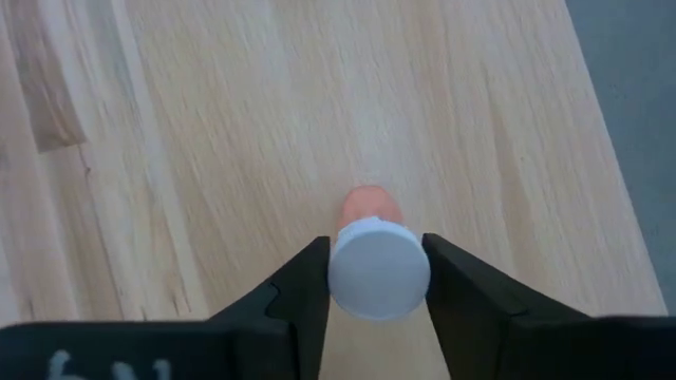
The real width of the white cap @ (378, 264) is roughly 1.0 inches.
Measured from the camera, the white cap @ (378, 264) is 3.4 inches away.
